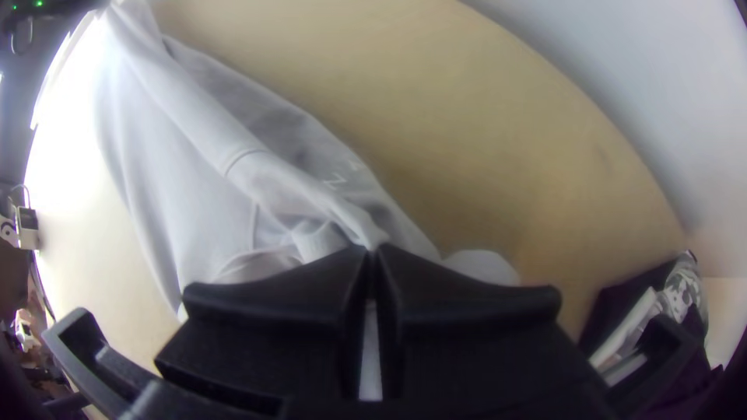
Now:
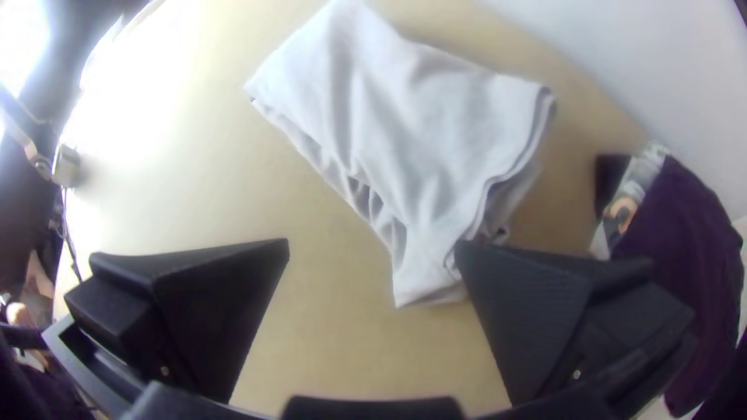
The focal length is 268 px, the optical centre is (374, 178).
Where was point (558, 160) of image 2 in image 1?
hidden
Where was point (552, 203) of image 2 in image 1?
hidden
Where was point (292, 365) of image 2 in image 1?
out of view
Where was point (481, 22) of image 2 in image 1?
[451, 29]
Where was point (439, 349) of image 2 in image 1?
out of view
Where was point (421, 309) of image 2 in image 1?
out of view
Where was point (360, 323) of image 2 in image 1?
out of view
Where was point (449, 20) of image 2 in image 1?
[390, 31]
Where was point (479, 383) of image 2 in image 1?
out of view
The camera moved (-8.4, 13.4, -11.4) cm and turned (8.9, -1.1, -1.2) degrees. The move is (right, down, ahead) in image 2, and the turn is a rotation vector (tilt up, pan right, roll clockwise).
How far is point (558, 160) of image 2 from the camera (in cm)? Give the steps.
Same point in image 1: hidden, so can't triangulate
Depth by eye ≈ 24.0 cm
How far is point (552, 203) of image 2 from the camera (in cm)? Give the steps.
Same point in image 1: hidden, so can't triangulate
Depth by eye ≈ 22.6 cm
